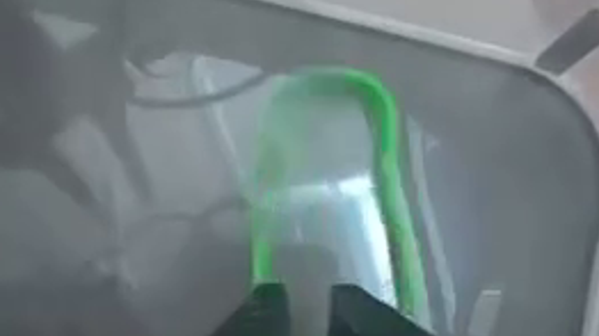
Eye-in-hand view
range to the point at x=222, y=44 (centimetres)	13.9
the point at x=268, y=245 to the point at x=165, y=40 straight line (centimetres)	4.3
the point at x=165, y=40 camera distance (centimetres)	13.8
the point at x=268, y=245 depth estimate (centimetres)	13.3
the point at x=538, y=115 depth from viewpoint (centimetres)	14.3
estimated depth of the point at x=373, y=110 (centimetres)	13.9
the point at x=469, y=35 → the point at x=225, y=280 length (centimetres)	6.6
